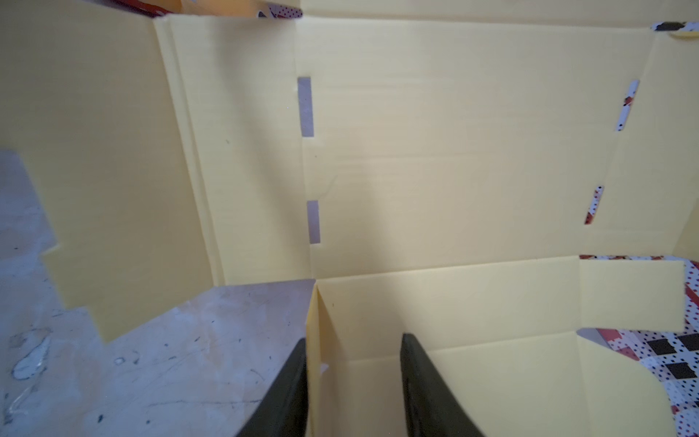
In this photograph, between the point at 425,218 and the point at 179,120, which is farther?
the point at 425,218

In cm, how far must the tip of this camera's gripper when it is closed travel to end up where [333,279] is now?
3.5

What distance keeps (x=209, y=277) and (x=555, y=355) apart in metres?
0.19

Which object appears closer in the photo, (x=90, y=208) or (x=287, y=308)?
(x=90, y=208)

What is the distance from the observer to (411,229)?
11.6 centimetres

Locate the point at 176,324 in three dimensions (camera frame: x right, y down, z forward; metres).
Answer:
(-0.106, 0.061, 0.147)

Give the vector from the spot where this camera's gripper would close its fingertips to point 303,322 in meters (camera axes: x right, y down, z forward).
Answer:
(-0.037, 0.023, 0.085)

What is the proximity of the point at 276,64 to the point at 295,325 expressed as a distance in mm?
154

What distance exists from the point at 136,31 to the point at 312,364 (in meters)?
0.12

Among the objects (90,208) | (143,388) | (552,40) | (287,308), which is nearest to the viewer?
(90,208)

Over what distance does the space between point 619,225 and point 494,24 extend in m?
0.12

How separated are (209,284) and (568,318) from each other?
0.632 feet

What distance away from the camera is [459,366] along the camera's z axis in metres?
0.13

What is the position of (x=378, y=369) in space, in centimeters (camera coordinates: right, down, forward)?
(1.3, 7.5, 12.6)

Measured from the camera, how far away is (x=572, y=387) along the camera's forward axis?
135 millimetres

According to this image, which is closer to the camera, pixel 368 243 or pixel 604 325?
pixel 368 243

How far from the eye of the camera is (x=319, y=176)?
0.340ft

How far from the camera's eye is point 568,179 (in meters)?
0.12

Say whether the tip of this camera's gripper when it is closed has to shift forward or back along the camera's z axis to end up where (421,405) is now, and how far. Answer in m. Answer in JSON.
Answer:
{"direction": "back", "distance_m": 0.024}

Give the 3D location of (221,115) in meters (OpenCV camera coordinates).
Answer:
(-0.049, -0.034, 0.091)

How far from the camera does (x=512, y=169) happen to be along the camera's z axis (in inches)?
4.37

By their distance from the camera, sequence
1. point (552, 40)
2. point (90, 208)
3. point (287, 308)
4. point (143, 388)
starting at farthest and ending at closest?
1. point (287, 308)
2. point (143, 388)
3. point (552, 40)
4. point (90, 208)

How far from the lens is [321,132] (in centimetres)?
9.7

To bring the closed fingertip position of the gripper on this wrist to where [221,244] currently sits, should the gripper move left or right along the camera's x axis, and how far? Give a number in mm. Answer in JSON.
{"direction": "left", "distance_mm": 59}

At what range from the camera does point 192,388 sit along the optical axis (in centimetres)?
13.5

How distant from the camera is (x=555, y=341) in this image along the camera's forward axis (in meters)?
0.14
